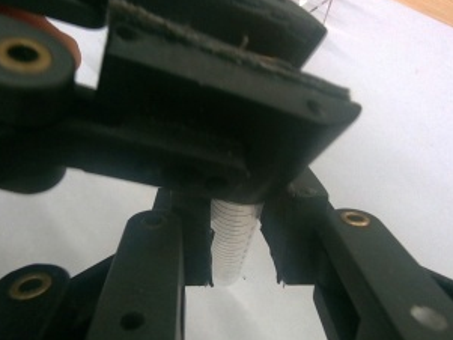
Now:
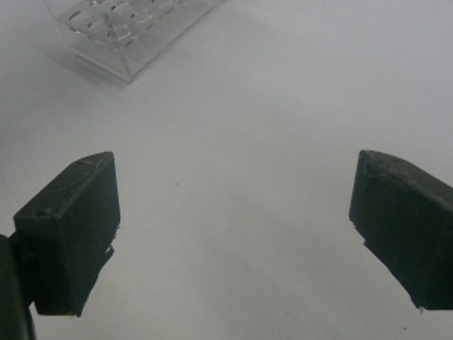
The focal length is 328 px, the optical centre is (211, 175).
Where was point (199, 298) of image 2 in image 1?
out of view
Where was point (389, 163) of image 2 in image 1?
on the gripper
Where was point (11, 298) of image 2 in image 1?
on the gripper
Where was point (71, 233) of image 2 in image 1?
on the gripper
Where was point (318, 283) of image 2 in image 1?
out of view
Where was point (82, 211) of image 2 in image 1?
on the gripper
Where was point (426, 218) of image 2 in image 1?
on the gripper
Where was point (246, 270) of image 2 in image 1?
out of view
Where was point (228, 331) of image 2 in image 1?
out of view
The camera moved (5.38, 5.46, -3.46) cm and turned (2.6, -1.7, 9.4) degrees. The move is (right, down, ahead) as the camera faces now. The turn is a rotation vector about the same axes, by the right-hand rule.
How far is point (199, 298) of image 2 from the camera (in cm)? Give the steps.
Match in image 1: out of view, so can't triangulate
Estimated depth ≈ 17.0 cm
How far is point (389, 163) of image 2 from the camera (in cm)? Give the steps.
Match in image 1: it moves with the camera, so can't triangulate
Estimated depth ≈ 9.0 cm
